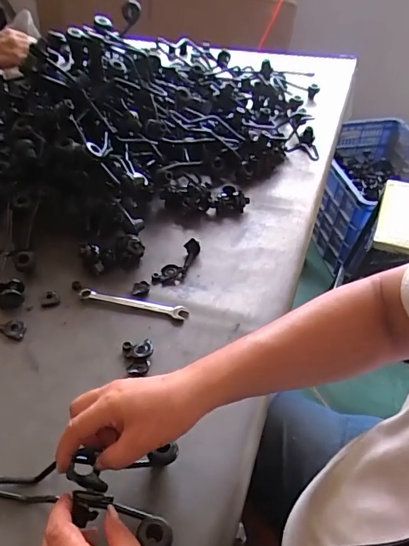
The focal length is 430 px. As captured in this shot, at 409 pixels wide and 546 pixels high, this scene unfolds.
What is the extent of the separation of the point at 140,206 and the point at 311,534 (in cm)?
62.5

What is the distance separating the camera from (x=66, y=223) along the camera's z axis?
0.735 m

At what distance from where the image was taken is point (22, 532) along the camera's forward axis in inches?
15.40

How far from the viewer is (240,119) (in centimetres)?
93.5

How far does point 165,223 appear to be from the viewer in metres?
0.790

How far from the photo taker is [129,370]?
1.795 feet

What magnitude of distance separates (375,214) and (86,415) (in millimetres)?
1272

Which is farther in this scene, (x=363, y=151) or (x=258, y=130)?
(x=363, y=151)

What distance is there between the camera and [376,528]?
1.047 feet

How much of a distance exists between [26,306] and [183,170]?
41.5 centimetres

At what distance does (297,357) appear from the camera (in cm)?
42.4

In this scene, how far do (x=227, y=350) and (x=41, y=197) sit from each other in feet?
1.567

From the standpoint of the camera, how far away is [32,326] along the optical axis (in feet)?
1.958

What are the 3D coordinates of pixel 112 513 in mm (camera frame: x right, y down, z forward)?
(-86, 225, 377)

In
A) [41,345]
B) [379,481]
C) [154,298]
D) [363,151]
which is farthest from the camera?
[363,151]

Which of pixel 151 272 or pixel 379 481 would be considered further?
pixel 151 272

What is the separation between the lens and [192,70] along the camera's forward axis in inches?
41.13

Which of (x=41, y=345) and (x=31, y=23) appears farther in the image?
(x=31, y=23)

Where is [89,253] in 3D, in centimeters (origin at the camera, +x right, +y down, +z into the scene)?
(-17.9, -3.0, 66.2)

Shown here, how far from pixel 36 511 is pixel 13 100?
2.309 ft

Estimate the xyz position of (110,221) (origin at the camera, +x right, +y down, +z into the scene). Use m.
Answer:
(-0.164, -0.089, 0.744)

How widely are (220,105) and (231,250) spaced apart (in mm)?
440

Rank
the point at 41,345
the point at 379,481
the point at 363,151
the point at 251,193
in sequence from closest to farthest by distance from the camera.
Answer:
1. the point at 379,481
2. the point at 41,345
3. the point at 251,193
4. the point at 363,151
